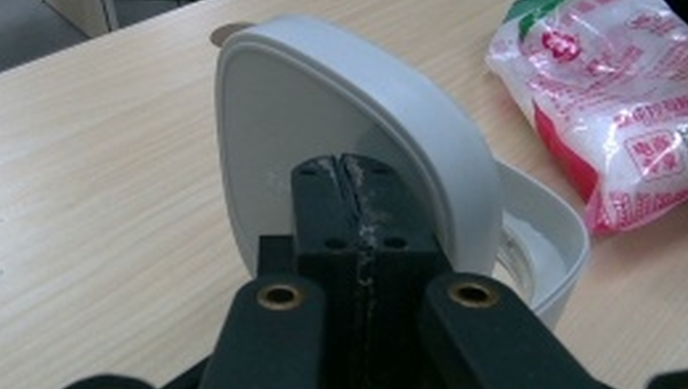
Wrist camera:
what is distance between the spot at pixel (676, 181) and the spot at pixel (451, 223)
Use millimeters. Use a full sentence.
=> The 3D distance between the spot at pixel (676, 181) and the spot at pixel (451, 223) comes to 258 mm.
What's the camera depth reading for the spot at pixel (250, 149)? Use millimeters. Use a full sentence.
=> Seen from the camera, the spot at pixel (250, 149) lies at a depth of 159 mm.
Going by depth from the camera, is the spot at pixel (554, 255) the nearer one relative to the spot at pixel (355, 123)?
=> No.
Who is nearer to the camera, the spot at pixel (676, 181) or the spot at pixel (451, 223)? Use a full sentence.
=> Of the spot at pixel (451, 223) and the spot at pixel (676, 181), the one nearer the lens is the spot at pixel (451, 223).
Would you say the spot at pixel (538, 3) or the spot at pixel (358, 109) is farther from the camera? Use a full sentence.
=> Of the two, the spot at pixel (538, 3) and the spot at pixel (358, 109), the farther is the spot at pixel (538, 3).
